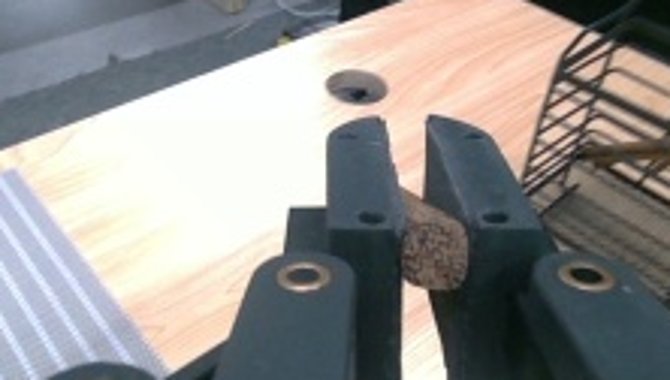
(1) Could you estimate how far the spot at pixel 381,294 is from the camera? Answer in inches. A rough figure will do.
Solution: Approximately 3 inches
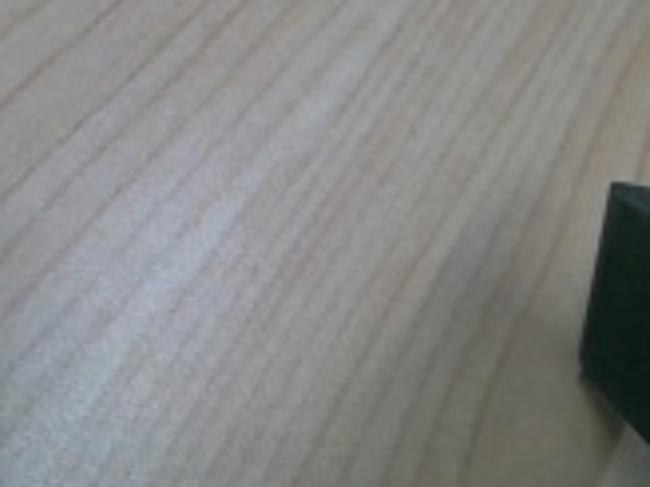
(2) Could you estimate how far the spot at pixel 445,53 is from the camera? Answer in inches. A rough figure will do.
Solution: Approximately 5 inches
